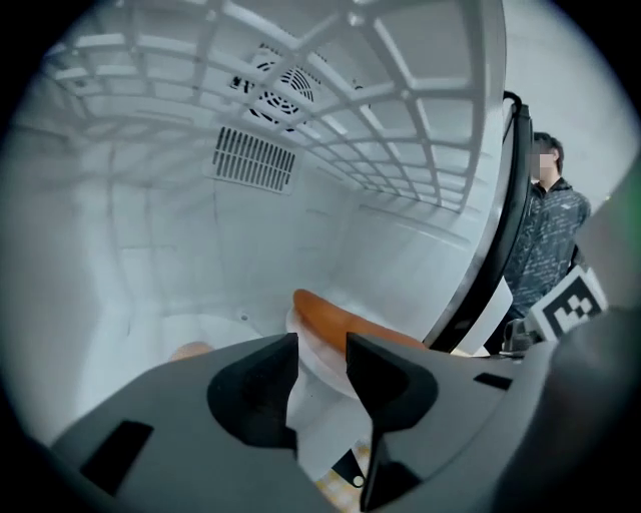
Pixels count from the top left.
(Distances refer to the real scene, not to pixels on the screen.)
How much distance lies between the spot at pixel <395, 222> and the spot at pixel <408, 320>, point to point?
approximately 0.151 m
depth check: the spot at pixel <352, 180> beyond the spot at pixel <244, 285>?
yes
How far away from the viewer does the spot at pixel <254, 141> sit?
approximately 0.128 m
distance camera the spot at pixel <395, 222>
approximately 0.214 m
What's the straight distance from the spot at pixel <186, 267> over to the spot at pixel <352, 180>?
approximately 0.264 m
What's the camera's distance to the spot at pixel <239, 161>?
approximately 0.128 m
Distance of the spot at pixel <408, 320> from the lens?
approximately 0.205 m
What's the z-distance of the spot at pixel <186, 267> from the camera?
approximately 0.130 m
